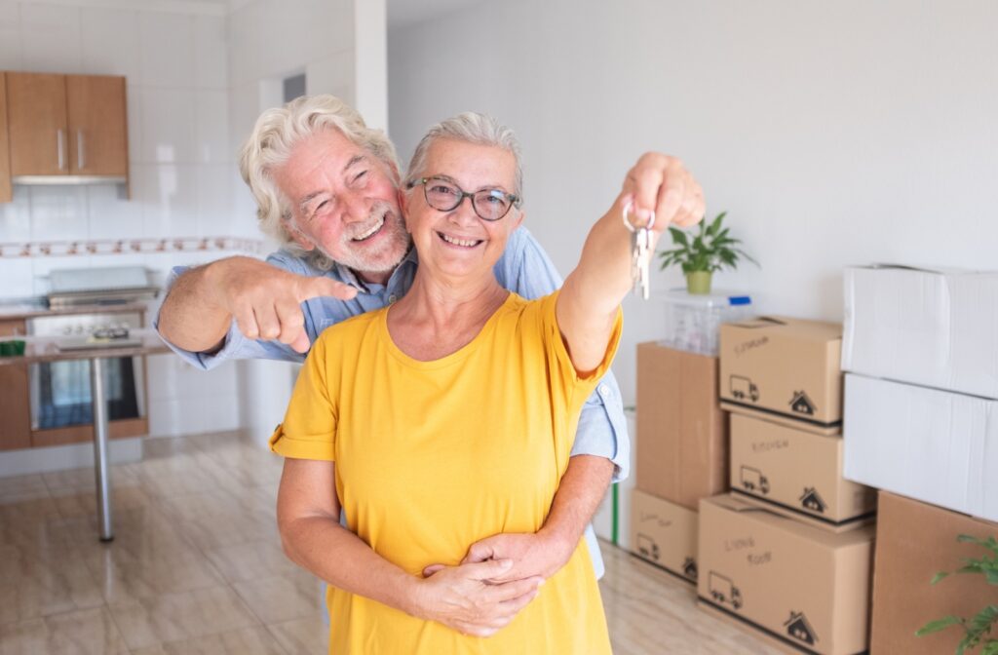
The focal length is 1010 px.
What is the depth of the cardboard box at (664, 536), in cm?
406.2
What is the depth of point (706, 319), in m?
3.863
